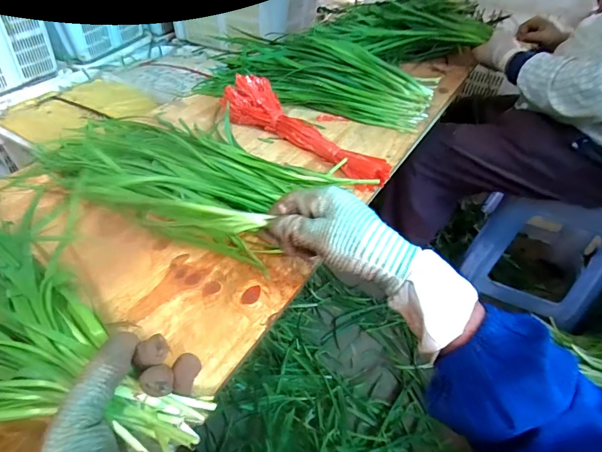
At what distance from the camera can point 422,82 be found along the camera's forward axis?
71.7cm

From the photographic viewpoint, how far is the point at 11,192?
486 mm

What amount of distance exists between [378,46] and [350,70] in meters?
0.29

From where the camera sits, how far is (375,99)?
70.5 centimetres

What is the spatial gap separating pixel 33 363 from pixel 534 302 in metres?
1.20

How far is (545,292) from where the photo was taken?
53.23 inches

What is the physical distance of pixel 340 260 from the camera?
303 mm

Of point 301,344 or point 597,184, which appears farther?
point 301,344

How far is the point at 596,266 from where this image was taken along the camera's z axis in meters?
0.99

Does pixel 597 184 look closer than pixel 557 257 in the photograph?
Yes

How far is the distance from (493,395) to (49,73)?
1.81m

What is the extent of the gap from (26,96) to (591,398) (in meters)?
1.68

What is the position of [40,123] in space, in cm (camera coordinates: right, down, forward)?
(-82.8, -32.5, 111.1)

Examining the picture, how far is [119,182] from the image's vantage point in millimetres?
435

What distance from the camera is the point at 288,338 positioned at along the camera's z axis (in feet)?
3.40

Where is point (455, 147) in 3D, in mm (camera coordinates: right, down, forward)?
(365, -186, 896)

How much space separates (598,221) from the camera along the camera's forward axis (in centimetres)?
93.2

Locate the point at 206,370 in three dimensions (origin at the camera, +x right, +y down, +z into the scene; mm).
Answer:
(-86, 130, 326)

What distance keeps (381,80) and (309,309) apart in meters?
0.69

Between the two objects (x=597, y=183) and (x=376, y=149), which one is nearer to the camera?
(x=376, y=149)

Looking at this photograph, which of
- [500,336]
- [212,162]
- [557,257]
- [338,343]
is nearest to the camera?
[500,336]

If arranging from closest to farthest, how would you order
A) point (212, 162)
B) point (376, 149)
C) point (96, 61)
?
point (212, 162) → point (376, 149) → point (96, 61)

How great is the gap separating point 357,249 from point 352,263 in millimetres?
12
